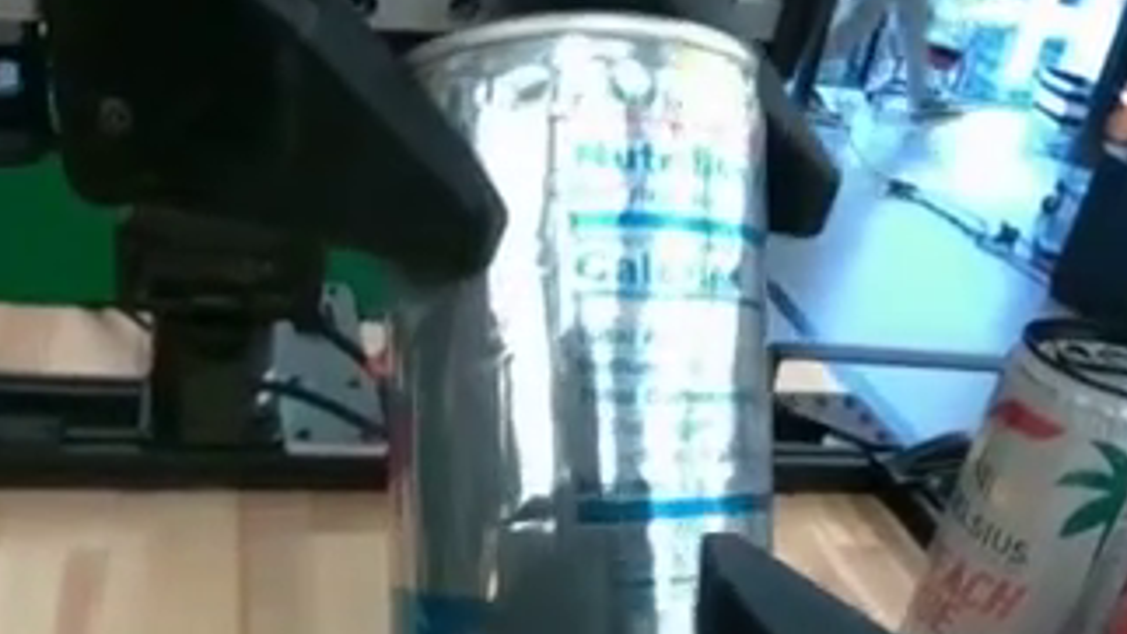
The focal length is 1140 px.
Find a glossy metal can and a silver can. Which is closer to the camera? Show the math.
Glossy metal can: at (1097, 404), depth: about 31.7 cm
Silver can: at (582, 390), depth: about 13.6 cm
Comparison: 13.6 < 31.7
Closer: silver can
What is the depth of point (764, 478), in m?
0.15
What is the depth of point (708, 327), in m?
0.14
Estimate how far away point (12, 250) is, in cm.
139.6
